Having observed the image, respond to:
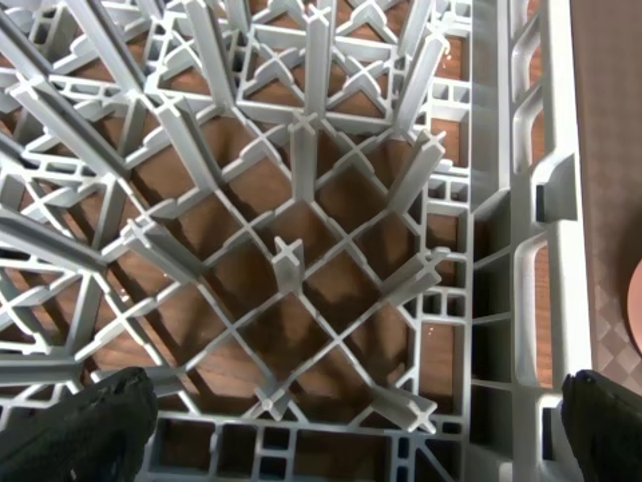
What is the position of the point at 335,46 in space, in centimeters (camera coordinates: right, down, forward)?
(0.9, -12.5, 27.9)

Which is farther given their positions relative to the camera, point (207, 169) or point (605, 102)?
point (605, 102)

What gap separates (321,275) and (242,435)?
0.307 feet

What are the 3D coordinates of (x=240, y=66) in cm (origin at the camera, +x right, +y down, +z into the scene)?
(-5.1, -11.1, 28.1)

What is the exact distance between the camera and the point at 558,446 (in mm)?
157

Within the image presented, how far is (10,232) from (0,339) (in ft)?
0.300

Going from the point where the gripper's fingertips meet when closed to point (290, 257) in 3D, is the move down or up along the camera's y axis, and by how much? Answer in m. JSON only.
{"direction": "up", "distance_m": 0.028}

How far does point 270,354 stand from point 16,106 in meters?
0.210

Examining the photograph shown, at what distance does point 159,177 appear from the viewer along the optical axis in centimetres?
26.3

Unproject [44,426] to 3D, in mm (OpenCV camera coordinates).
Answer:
(-44, 29, 72)

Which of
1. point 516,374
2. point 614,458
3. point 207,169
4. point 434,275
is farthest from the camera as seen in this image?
point 207,169

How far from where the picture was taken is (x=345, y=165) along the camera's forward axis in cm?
25.5

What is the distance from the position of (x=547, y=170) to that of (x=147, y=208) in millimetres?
212

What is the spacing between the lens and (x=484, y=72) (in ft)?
0.832

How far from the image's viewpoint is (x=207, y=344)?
241mm

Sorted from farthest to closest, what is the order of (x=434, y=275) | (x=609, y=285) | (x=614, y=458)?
(x=609, y=285) > (x=434, y=275) > (x=614, y=458)

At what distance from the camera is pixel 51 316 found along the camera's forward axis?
0.788 ft

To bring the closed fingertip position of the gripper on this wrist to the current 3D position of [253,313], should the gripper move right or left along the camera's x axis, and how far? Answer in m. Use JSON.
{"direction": "left", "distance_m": 0.041}

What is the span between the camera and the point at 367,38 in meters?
0.290

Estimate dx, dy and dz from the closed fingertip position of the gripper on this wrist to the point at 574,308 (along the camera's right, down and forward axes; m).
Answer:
(0.084, -0.010, 0.054)

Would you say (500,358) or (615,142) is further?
(615,142)

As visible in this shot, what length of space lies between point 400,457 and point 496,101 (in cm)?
19.6

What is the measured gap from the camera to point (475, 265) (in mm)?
238

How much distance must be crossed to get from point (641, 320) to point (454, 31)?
8.56 inches

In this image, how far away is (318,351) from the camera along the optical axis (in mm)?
227

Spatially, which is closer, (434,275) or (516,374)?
(434,275)

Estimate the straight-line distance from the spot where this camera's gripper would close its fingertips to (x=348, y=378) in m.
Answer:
0.147
